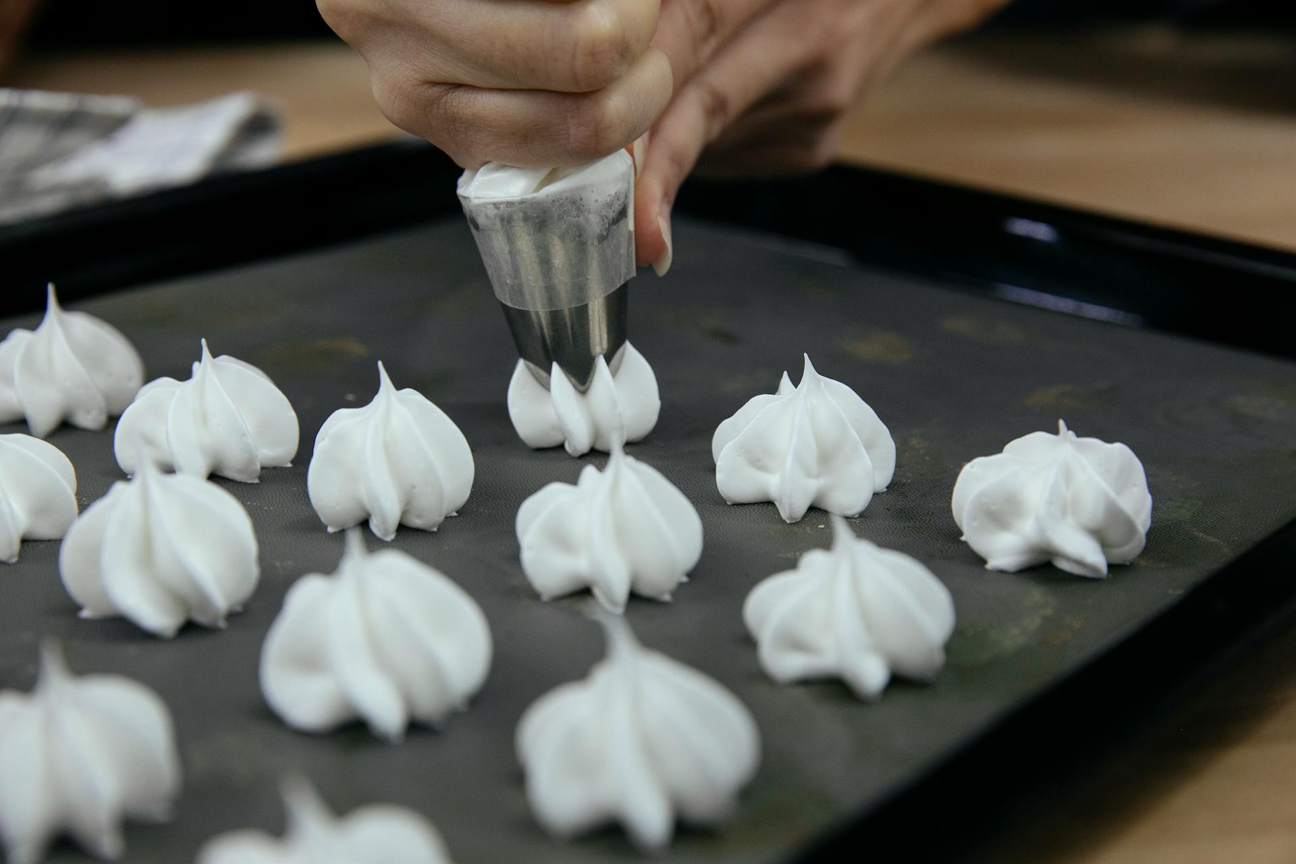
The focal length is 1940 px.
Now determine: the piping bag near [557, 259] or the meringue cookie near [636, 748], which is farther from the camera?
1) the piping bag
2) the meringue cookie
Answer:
1
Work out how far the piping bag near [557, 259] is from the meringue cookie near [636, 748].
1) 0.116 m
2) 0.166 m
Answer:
1
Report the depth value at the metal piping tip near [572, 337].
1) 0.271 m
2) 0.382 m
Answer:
2
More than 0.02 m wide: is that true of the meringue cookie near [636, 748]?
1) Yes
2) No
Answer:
1
